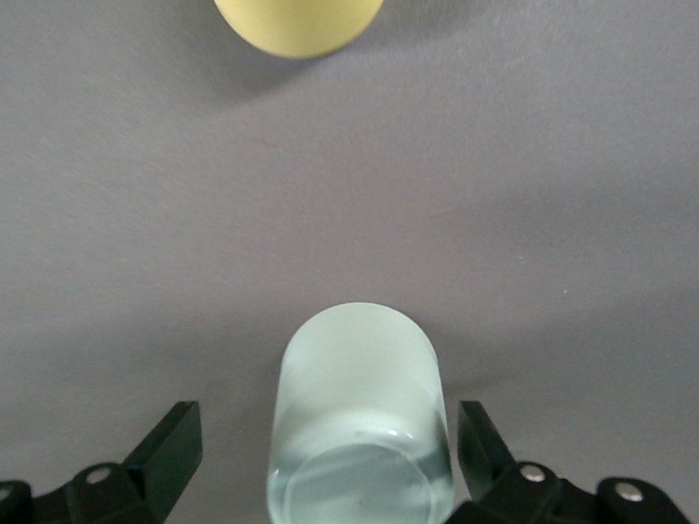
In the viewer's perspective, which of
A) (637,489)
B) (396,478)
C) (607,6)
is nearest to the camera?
(637,489)

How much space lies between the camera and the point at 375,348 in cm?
16.2

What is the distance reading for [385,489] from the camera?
0.127m

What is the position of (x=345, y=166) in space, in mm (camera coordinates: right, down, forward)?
(-2, -42, 191)

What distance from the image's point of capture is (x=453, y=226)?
0.196 metres

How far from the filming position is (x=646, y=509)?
0.090 metres

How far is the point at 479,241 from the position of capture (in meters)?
0.198

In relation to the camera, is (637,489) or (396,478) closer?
(637,489)

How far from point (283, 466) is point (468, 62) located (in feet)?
0.555

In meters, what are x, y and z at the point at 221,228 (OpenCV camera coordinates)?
(-0.057, -0.015, 0.196)

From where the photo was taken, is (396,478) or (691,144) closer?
(396,478)

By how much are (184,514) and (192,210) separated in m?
0.156

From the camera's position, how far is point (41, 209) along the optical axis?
0.193m

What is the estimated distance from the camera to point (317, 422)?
13.1 cm

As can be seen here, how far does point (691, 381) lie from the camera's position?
0.694 ft

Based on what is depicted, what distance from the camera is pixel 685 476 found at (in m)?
0.221

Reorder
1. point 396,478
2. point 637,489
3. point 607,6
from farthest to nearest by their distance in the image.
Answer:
point 607,6, point 396,478, point 637,489

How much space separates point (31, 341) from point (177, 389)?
0.072 meters

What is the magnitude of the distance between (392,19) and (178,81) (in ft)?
0.304

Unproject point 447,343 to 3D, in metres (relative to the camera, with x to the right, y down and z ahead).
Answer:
(0.046, 0.038, 0.207)

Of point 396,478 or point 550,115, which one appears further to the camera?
point 550,115

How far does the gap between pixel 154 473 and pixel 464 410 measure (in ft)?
0.306

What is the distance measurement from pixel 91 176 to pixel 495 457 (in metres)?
0.191
